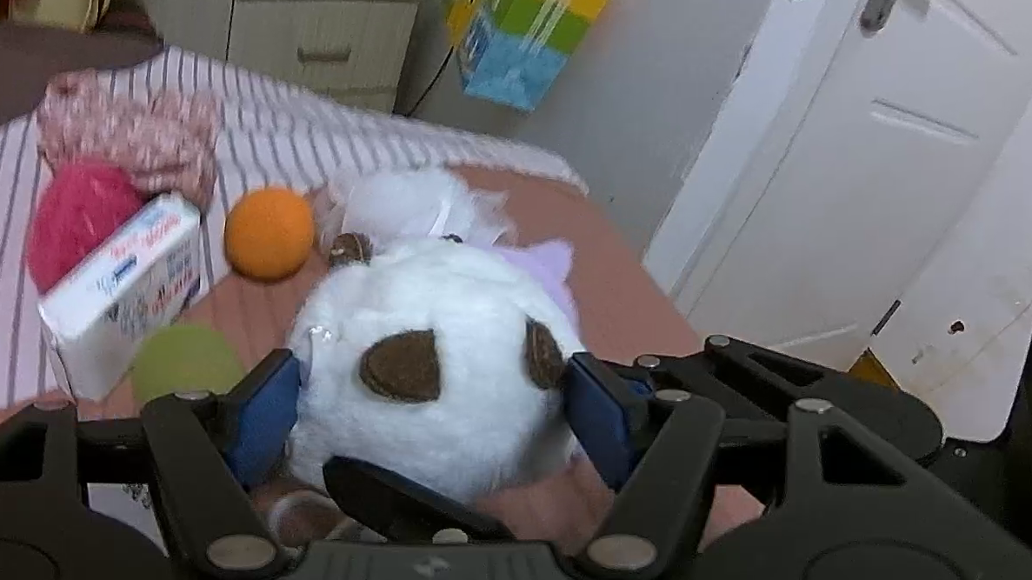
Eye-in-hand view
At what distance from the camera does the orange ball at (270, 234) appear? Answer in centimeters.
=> 27.5 cm.
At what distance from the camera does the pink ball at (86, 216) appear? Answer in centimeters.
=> 22.7 cm.
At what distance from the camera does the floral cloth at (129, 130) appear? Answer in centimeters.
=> 25.3 cm.
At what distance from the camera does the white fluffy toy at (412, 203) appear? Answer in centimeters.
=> 28.6 cm.
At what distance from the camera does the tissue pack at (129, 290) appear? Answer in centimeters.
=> 21.3 cm.
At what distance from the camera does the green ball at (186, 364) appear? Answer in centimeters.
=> 19.8 cm.
